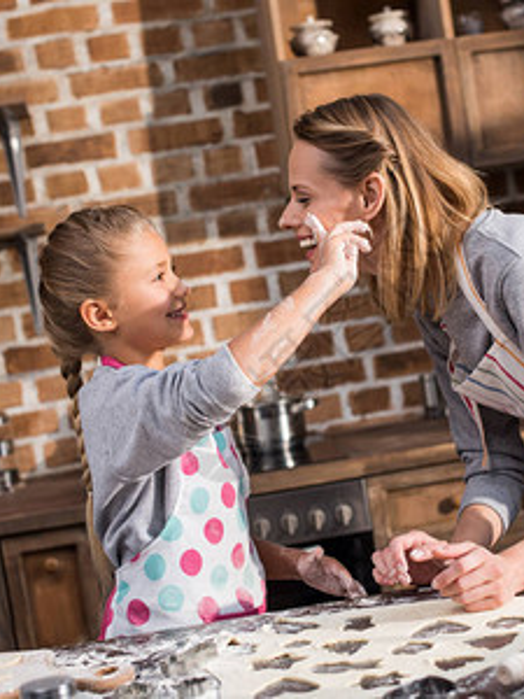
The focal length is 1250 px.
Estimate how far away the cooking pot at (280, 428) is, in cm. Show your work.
Endpoints: (236, 433), (307, 433)
Actual size ≈ 17.7 cm
Size in pixels = 307 - 236 = 71 px
Depth = focal length × actual size / size in pixels = 1250 × 17.7 / 71 = 311.6 cm
